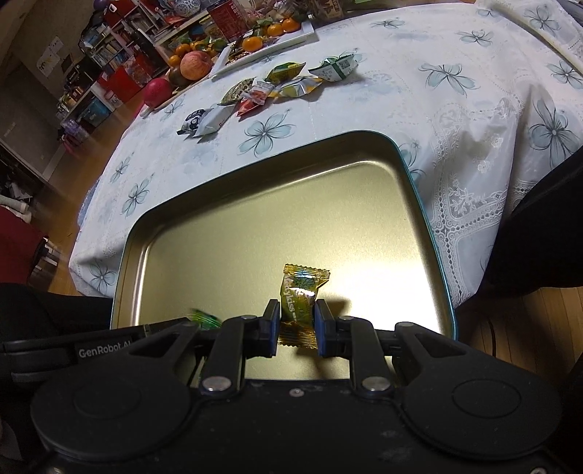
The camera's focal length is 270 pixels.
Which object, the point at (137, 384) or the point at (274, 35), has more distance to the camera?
The point at (274, 35)
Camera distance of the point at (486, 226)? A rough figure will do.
0.20m
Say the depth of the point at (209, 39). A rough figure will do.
0.62m
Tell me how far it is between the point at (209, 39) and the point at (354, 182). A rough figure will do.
0.75m
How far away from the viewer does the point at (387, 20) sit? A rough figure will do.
0.40m
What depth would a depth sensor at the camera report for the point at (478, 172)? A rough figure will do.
0.21m
